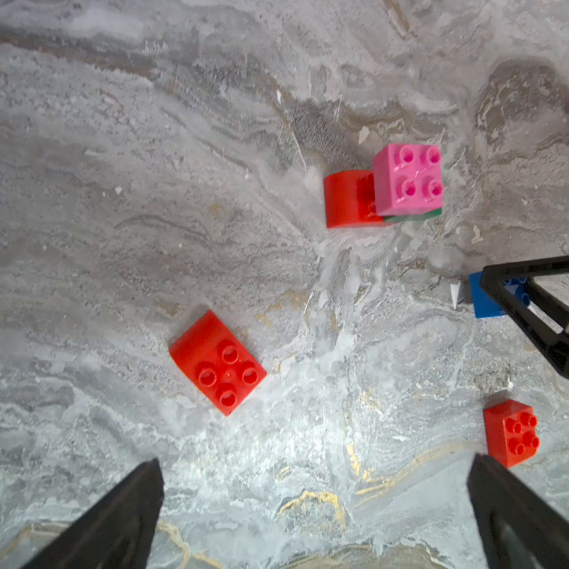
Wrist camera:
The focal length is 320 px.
Query: In the photo, does the pink brick at pixel (x=405, y=164) appear to the left of the hand?
Result: No.
Query: In the photo, does the small red studded plastic brick at pixel (x=212, y=358) appear to the left of the hand?
Result: Yes.
Query: Question for the scene: gripper goes 5 inches ahead in its facing direction — is the small red studded plastic brick at pixel (x=212, y=358) still beyond it?
Result: No.
Query: How far ahead of your fingertips is the pink brick at pixel (x=405, y=164), counting only the way the gripper faces? In inches, please. Reply in plain English.
Result: The forward offset of the pink brick at pixel (x=405, y=164) from the gripper's fingertips along the gripper's axis is 4.4 inches.
